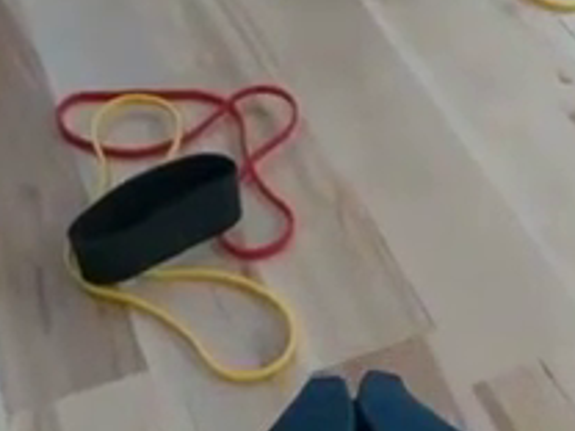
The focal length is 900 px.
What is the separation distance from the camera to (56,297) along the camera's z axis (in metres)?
0.286

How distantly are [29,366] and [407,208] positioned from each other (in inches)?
5.35

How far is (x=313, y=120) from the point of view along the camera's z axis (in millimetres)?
339

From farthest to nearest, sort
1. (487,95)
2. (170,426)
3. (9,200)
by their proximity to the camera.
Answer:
(487,95) > (9,200) > (170,426)

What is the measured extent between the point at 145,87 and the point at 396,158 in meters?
0.101

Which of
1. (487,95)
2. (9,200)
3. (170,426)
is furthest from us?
(487,95)

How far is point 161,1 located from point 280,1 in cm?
5.0

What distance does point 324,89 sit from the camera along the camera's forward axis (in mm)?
350

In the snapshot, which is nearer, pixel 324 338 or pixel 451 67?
pixel 324 338

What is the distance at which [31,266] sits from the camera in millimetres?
294

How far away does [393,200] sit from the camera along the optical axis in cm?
31.4

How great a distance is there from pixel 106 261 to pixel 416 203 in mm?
108

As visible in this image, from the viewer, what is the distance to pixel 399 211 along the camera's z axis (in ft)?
1.019

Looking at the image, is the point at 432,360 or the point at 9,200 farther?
the point at 9,200

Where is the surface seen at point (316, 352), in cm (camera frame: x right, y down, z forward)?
(0.9, 4.2, 27.4)

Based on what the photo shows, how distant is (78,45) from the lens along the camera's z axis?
0.365 meters

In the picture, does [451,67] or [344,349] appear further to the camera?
[451,67]

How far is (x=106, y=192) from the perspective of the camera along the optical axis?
315 mm

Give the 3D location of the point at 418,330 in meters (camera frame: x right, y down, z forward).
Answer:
(0.041, 0.036, 0.280)

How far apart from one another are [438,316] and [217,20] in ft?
0.542

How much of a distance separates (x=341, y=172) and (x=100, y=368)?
11.1cm

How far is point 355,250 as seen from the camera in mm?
300

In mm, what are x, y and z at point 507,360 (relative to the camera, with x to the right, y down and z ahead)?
(67, 44, 272)
